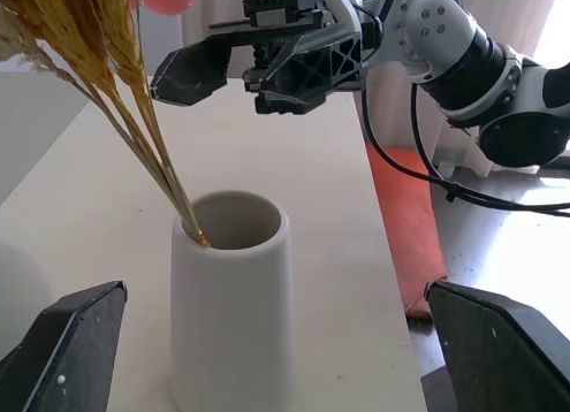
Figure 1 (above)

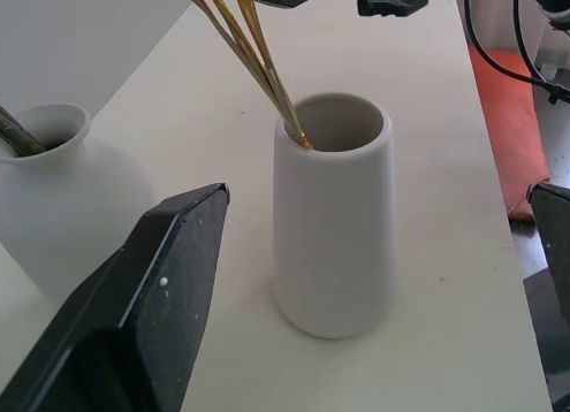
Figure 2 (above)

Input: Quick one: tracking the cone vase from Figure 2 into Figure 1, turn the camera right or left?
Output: left
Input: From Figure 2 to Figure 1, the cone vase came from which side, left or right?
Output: right
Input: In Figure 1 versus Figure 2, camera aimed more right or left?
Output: right
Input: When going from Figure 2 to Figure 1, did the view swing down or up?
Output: up
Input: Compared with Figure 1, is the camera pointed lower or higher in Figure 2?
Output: lower
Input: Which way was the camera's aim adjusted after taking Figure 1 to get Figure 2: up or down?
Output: down
